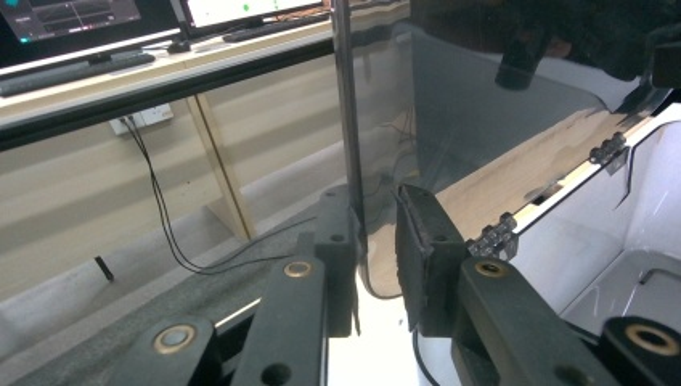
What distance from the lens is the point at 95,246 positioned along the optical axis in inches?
43.57

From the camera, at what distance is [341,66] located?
0.10 meters

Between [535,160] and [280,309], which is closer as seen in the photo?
[280,309]

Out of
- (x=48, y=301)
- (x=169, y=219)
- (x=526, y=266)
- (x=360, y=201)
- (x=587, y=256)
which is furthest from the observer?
(x=48, y=301)

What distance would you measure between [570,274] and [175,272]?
1437mm

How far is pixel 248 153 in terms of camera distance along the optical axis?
1.34m

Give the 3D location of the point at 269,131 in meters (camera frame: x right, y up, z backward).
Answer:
(-0.279, 0.241, -1.350)

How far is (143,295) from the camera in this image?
4.255 ft

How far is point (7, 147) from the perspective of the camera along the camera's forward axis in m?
0.63

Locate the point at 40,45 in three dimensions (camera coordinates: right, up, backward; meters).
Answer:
(-0.989, 0.486, -1.141)

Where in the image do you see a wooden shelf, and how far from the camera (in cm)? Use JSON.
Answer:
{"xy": [161, 61], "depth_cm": 112.4}

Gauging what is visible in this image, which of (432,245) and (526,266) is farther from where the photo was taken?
(526,266)

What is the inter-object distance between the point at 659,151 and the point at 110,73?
134.5cm

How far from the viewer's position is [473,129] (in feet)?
0.52

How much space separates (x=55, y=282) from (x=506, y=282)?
1842mm

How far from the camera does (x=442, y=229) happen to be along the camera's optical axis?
0.09 m

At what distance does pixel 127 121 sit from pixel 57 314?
82.9 cm

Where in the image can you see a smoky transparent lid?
[482, 121]

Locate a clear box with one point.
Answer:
(641, 234)

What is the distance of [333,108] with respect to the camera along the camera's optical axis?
1480 millimetres
